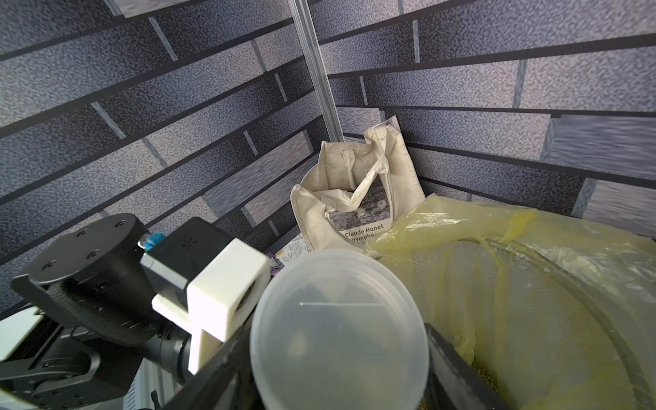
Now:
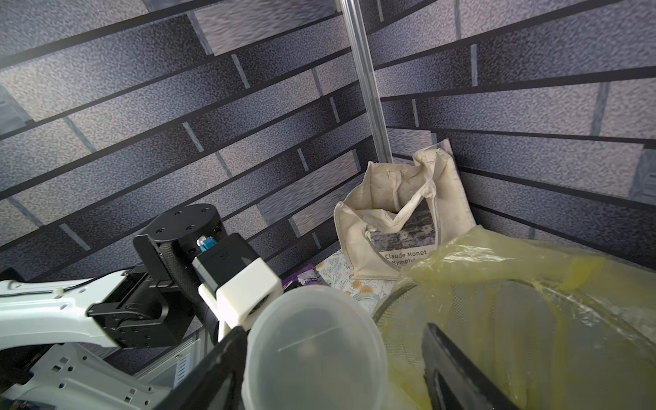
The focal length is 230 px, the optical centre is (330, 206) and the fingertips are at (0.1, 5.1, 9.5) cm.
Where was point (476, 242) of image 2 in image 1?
[433, 209]
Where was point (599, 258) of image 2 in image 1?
[534, 210]
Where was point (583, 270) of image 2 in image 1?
[520, 222]
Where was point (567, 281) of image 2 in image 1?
[508, 233]
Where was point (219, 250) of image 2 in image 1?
[179, 238]
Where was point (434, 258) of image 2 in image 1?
[397, 228]
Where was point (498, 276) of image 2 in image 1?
[452, 237]
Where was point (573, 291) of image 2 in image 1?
[510, 242]
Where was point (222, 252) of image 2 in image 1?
[183, 240]
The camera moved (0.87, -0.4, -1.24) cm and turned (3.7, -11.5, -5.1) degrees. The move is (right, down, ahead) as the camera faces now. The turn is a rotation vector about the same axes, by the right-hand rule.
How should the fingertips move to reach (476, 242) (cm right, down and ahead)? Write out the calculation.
In image 1: (433, 209)
Lens distortion: small
With the camera's turn undone = (433, 209) rotated by (-3.7, 11.5, 5.1) degrees = (494, 238)
Parallax in x = 494 − 476 = 18 px
Pixels from centre = 494 − 330 = 164 px
Depth = (focal length × move right − pixels from centre × move ahead) ÷ parallax = (230 × 0.87 − 164 × (-1.24)) ÷ 18 = (200.1 − (-203.36)) ÷ 18 = 403.46 ÷ 18 = 22.4 cm
Right of the camera ≈ 14.2 cm
Down from the camera ≈ 3.2 cm
Offset = (right, down, depth) − fingertips = (14.2, 3.2, 22.4) − (0.1, 5.1, 9.5) = (14.1, -1.9, 12.9) cm
Between the fingers? no
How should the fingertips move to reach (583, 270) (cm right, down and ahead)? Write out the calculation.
In image 1: (520, 222)
Lens distortion: small
With the camera's turn undone = (520, 222) rotated by (-3.7, 11.5, 5.1) degrees = (614, 266)
Parallax in x = 614 − 583 = 31 px
Pixels from centre = 614 − 330 = 284 px
Depth = (focal length × move right − pixels from centre × move ahead) ÷ parallax = (230 × 0.87 − 284 × (-1.24)) ÷ 31 = (200.1 − (-352.16)) ÷ 31 = 552.26 ÷ 31 = 17.8 cm
Right of the camera ≈ 19.6 cm
Down from the camera ≈ 4.6 cm
Offset = (right, down, depth) − fingertips = (19.6, 4.6, 17.8) − (0.1, 5.1, 9.5) = (19.5, -0.5, 8.3) cm
Between the fingers? no
